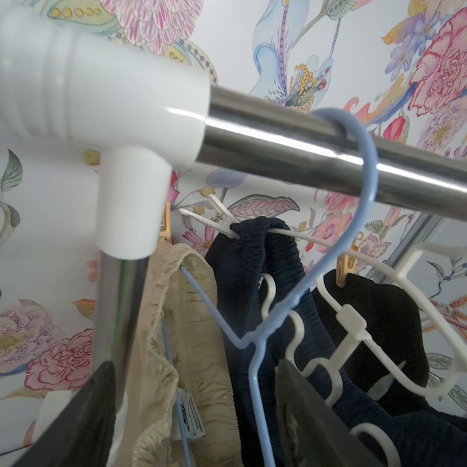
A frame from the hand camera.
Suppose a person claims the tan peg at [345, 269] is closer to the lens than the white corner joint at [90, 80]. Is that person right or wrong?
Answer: wrong
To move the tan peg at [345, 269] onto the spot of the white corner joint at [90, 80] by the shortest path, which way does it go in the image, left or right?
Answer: left
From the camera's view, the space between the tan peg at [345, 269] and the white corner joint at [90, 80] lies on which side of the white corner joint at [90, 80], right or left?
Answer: right
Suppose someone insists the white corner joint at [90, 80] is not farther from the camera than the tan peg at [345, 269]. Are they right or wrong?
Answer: right
